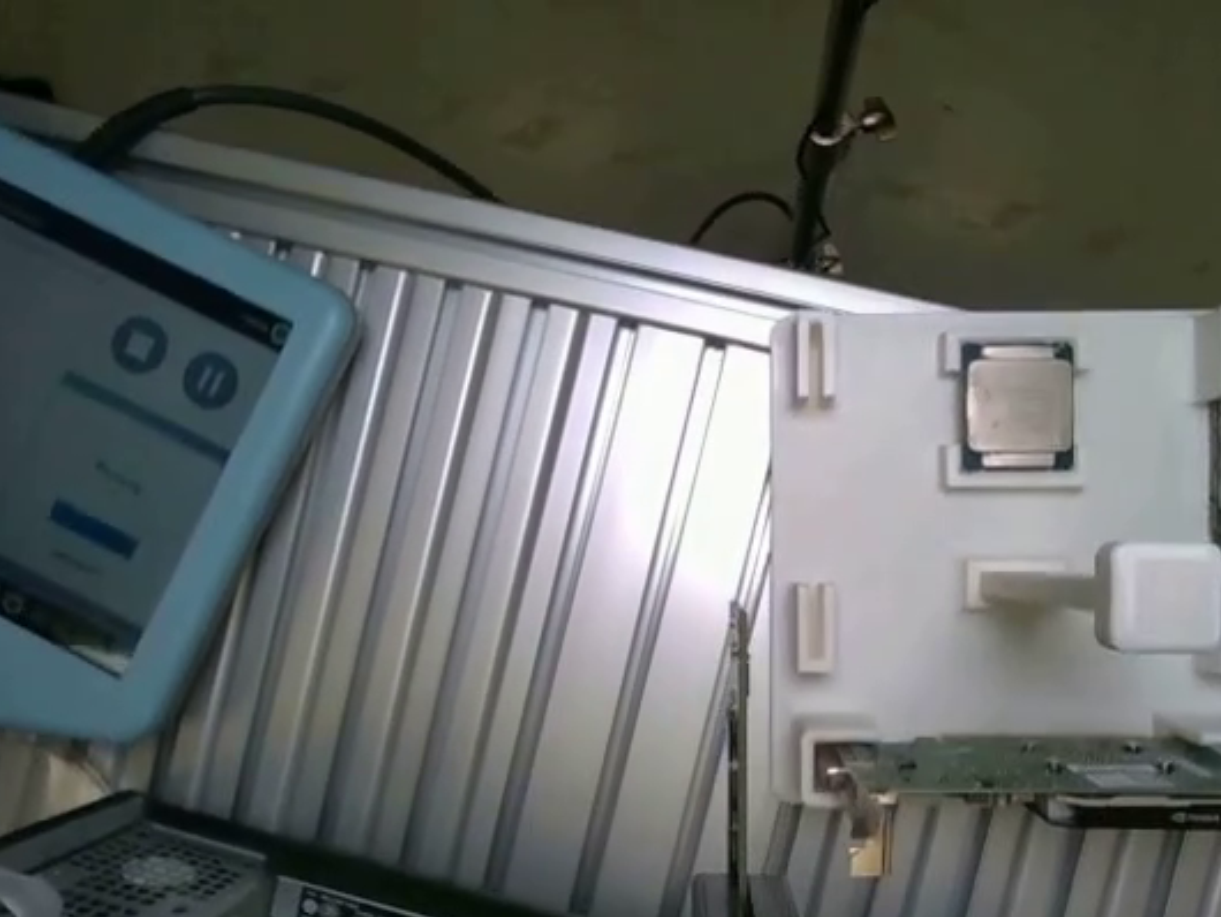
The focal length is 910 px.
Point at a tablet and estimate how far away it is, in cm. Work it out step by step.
Location: (137, 367)
Endpoints: (147, 201), (147, 731)
Size in the image = 731 - 201 = 530 px
Physical size ≈ 22.0 cm
Depth = focal length * physical size / size in the image = 910 * 22.0 / 530 = 37.8 cm
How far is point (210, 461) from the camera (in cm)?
37.4
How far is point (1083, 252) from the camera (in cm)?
122.6
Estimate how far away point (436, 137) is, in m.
1.274
